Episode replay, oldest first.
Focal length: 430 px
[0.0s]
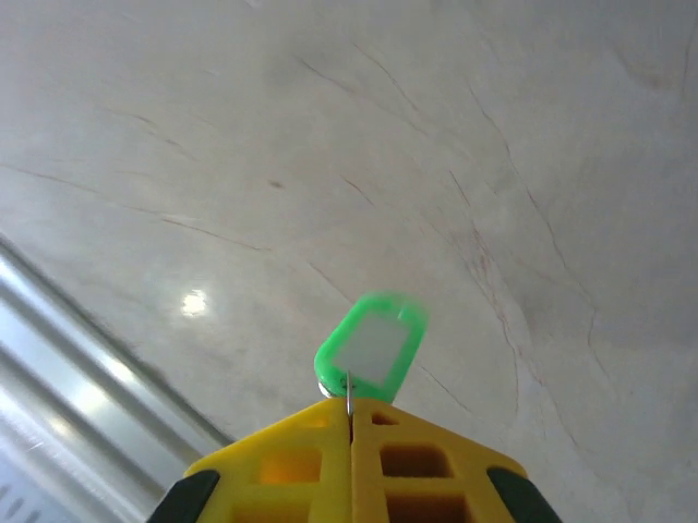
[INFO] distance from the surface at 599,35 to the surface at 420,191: 9 cm.
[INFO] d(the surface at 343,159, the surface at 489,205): 6 cm.
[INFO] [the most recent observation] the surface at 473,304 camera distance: 18 cm.
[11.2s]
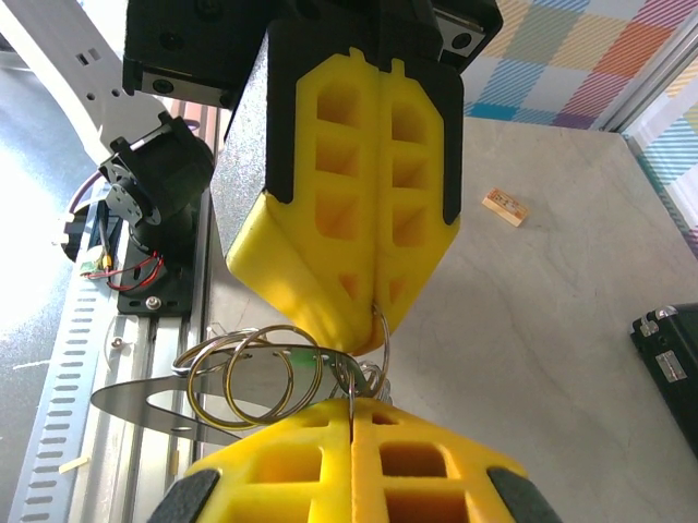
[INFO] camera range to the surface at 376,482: 6 cm.
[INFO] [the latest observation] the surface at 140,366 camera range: 40 cm.
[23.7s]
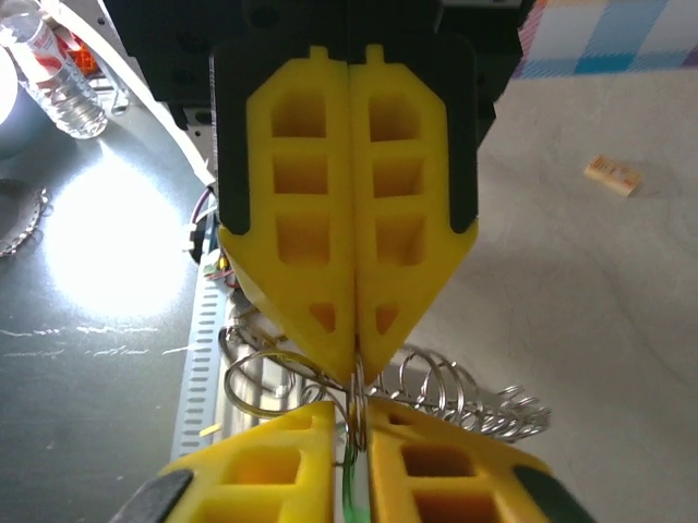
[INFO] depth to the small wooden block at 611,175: 54 cm.
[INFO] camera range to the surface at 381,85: 8 cm.
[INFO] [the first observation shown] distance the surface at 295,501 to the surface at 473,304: 14 cm.
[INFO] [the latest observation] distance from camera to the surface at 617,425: 42 cm.
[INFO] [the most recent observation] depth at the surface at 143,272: 53 cm.
